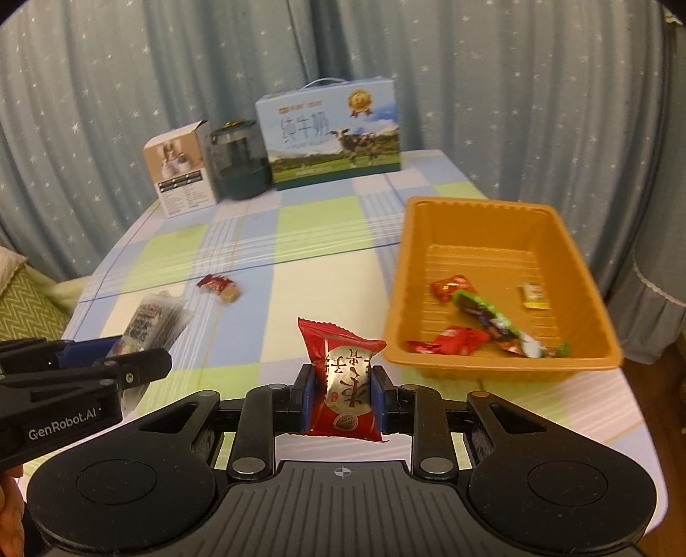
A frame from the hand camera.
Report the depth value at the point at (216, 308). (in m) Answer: 0.407 metres
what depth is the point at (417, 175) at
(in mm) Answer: 624 millimetres
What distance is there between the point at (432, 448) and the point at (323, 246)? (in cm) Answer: 43.0 centimetres
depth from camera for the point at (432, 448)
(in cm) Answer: 6.3 centimetres
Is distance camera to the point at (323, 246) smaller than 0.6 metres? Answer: Yes
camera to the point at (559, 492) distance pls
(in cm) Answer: 4.2 centimetres
